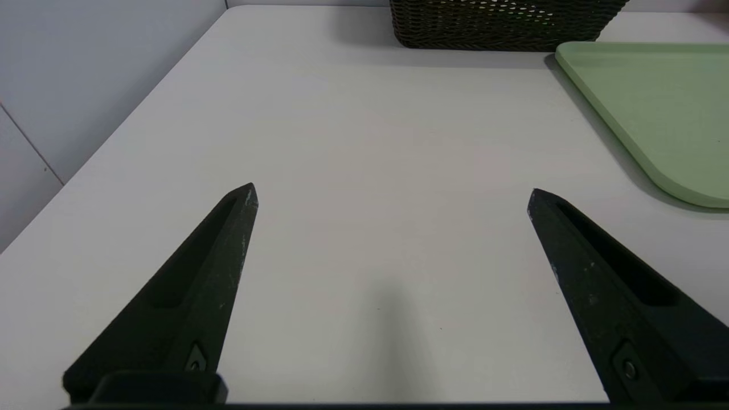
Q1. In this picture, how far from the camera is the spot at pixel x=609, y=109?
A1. Approximately 32.0 centimeters.

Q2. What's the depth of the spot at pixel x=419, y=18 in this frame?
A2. Approximately 40.6 centimeters.

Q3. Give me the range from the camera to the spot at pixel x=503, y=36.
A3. Approximately 42.0 centimeters.

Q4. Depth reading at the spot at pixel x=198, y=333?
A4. Approximately 7.6 centimeters.

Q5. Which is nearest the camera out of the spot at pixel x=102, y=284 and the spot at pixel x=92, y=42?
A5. The spot at pixel x=102, y=284.

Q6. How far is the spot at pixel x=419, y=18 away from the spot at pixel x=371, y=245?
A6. Approximately 30.0 centimeters.

